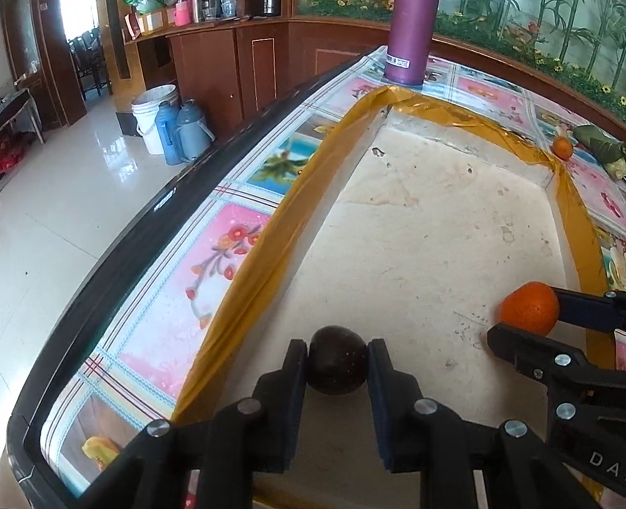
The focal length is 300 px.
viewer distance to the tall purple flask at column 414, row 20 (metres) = 0.306
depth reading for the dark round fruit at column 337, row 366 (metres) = 0.106
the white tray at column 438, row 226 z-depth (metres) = 0.189
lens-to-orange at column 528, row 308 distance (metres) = 0.117
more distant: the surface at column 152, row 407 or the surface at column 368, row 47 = surface at column 368, row 47
